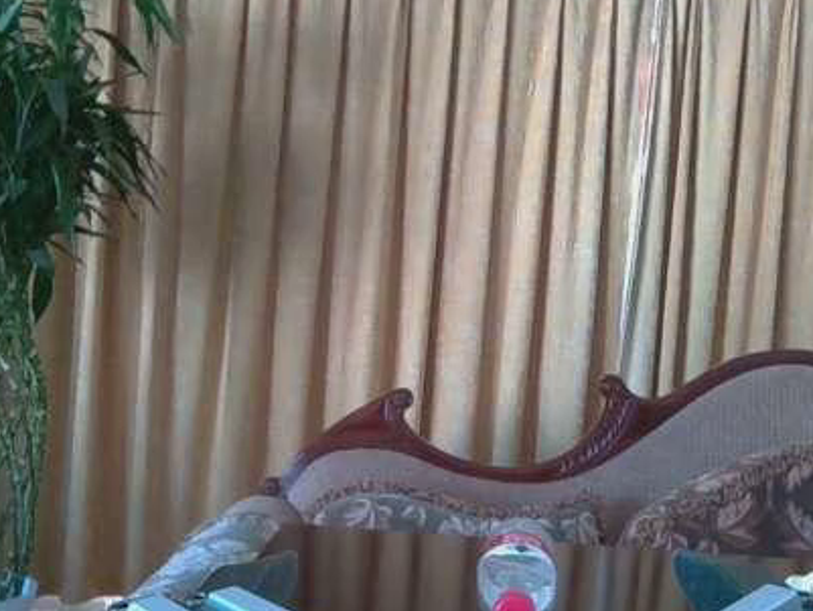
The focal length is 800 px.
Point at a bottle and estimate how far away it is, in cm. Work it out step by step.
Pixel: (511, 575)
Edge pixels: (477, 584), (556, 584)
Apparent span = 556 − 477 = 79 px
Real span ≈ 6.4 cm
Depth = focal length × real span ÷ apparent span = 800 × 6.4 ÷ 79 = 64.8 cm
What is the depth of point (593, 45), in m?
2.59
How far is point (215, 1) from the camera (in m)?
2.54
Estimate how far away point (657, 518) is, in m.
1.86
